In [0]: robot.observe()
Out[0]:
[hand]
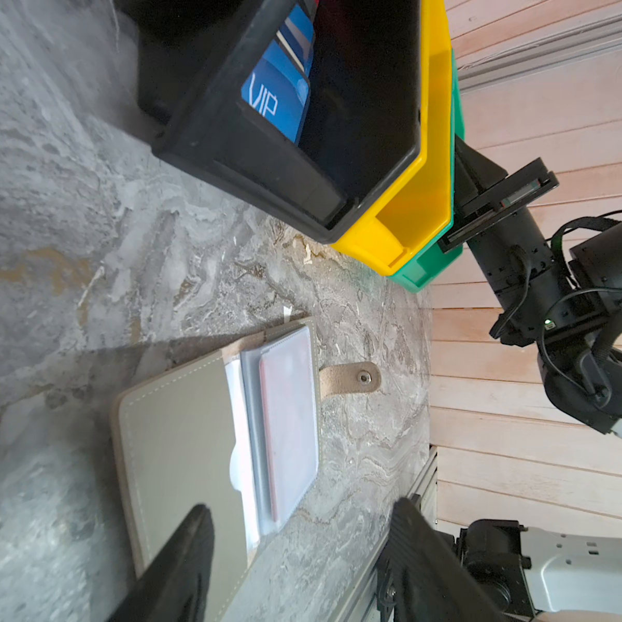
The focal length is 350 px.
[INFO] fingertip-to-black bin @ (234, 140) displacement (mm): 21 to the left, then 86 up, then 68 forward
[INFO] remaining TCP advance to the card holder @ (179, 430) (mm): 39
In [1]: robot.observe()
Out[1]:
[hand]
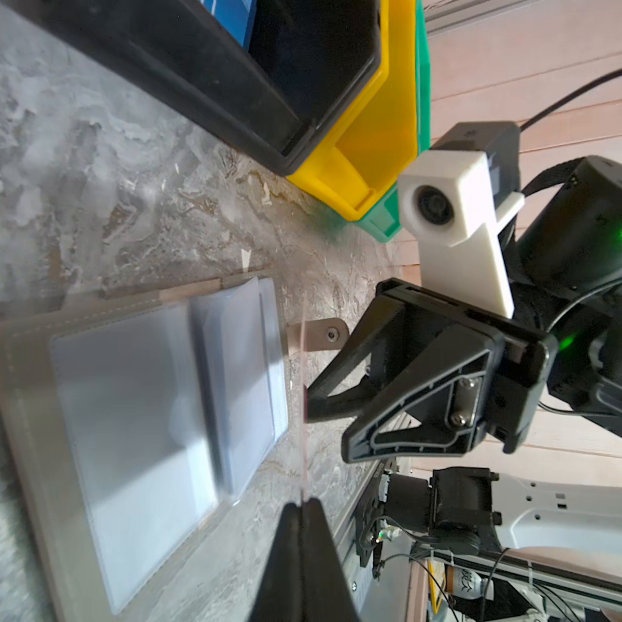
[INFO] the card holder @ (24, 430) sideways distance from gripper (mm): 76 to the left
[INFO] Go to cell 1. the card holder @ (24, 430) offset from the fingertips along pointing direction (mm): 14
